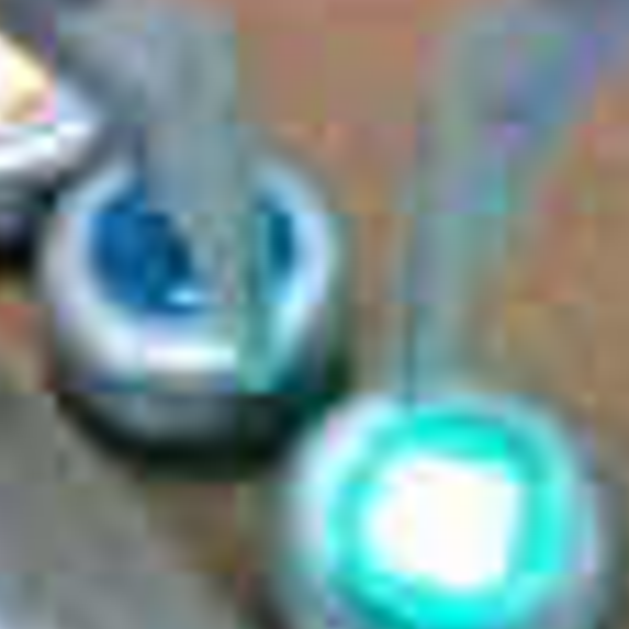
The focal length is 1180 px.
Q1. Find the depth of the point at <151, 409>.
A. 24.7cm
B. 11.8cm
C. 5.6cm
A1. A

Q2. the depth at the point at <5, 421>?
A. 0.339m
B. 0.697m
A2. A

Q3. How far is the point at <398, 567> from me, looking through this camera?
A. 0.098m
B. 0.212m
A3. B

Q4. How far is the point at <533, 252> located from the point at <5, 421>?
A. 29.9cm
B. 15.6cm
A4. B

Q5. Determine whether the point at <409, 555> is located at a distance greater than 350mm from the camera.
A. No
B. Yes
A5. A

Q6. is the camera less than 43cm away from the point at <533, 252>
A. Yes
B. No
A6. A

